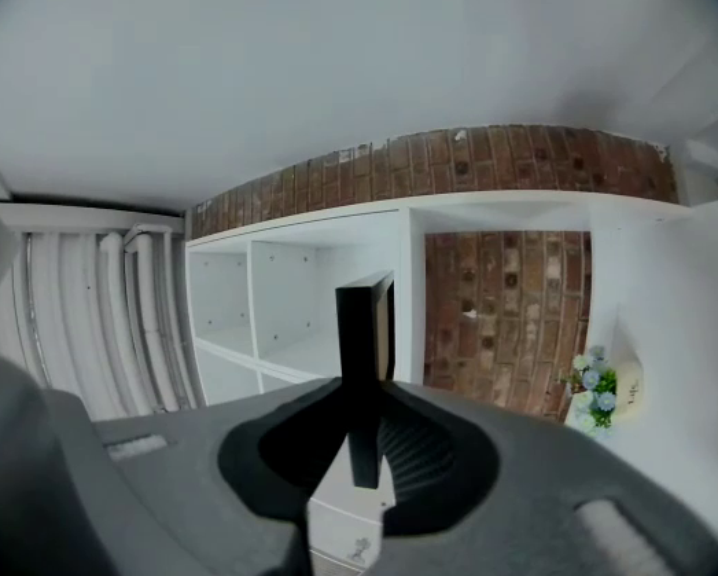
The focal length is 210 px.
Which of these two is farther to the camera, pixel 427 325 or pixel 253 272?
pixel 427 325

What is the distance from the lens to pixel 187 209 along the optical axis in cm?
109.7

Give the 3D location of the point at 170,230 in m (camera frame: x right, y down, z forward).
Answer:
(-1.095, -0.329, 0.937)

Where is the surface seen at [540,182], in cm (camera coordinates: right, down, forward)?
(50.7, -29.1, 43.2)

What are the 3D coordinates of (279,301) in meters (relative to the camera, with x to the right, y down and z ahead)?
(-0.197, 0.035, 0.494)

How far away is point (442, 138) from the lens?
0.518 metres

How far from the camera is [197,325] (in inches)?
22.15

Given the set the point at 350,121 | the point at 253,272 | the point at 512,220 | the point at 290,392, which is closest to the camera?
the point at 290,392

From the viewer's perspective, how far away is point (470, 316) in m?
0.546

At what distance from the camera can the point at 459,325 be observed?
0.558 meters

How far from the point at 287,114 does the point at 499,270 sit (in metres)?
0.713

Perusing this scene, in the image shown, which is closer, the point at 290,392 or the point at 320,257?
the point at 290,392

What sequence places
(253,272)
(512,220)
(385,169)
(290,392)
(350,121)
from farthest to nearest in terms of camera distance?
(385,169)
(350,121)
(253,272)
(512,220)
(290,392)

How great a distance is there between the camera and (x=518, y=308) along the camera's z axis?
0.493 metres

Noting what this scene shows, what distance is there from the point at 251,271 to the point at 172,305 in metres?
1.032

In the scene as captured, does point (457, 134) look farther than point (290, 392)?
Yes

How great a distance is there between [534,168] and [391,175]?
1.398 ft

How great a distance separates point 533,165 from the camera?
1.415 ft

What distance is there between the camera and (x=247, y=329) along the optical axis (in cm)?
67.1

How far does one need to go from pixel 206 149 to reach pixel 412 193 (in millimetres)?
705

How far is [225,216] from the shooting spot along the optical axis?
93.2cm

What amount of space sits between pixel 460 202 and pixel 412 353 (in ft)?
0.773

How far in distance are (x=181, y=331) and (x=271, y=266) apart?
1.152m
